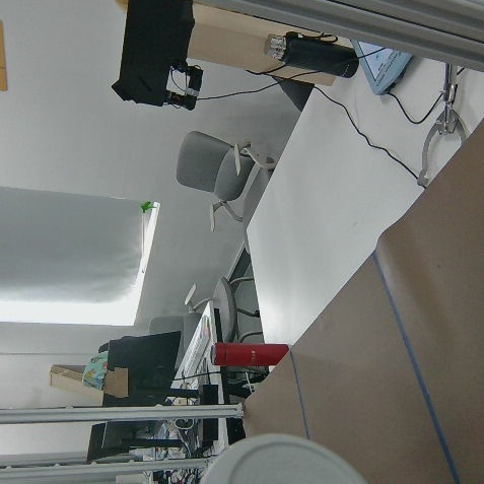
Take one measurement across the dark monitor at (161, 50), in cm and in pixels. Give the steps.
Real size ≈ 14.5 cm
Edges: (124, 43), (186, 55)
Size in pixels = sqrt((186 - 124)^2 + (55 - 43)^2) = 63 px
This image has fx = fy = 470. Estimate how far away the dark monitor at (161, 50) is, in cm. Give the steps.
Distance = focal length * real size / size in pixels = 470 * 14.5 / 63 = 108.2 cm
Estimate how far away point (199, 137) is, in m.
2.61
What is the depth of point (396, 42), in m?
0.47
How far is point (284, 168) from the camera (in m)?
1.53
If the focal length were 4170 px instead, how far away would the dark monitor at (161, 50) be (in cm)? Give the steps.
Distance = focal length * real size / size in pixels = 4170 * 14.5 / 63 = 959.8 cm
